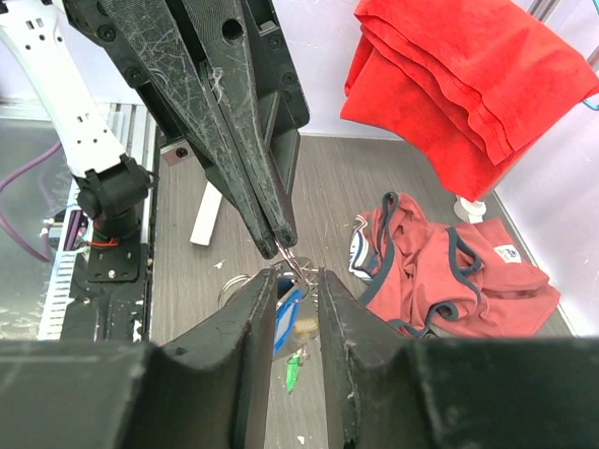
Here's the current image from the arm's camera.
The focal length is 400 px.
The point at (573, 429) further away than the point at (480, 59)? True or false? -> False
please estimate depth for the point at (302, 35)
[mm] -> 747mm
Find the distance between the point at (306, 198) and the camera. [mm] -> 757mm
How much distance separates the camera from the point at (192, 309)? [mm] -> 580mm
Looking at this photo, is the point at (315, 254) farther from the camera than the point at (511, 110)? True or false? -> True
